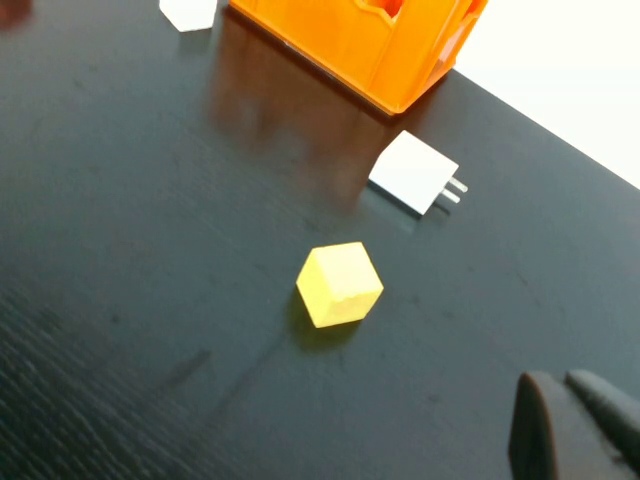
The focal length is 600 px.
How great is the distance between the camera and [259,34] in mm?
542

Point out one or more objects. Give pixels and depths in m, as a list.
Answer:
- yellow cube (339, 285): 0.355 m

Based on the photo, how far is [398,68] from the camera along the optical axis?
1.649ft

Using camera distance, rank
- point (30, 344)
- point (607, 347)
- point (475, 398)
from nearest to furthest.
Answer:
1. point (30, 344)
2. point (475, 398)
3. point (607, 347)

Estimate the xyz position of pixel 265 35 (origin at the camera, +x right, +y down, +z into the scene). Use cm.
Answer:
(-4.7, -19.4, 54.3)

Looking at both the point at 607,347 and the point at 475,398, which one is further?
the point at 607,347

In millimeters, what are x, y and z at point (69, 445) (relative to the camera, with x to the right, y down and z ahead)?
(-119, 92, 293)

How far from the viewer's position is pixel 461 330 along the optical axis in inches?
16.24

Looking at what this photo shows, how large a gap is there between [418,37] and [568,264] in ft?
0.711

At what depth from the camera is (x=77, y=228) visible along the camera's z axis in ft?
1.179

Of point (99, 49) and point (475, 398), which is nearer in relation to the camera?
point (475, 398)

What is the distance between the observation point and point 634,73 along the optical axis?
54.8cm

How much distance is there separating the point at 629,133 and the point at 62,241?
1.673ft

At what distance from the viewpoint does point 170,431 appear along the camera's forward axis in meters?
0.312

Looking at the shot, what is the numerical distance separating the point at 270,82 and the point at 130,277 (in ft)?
0.753

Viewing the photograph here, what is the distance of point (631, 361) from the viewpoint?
447mm

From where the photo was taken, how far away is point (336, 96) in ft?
1.722

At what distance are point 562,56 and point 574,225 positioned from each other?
0.554 ft
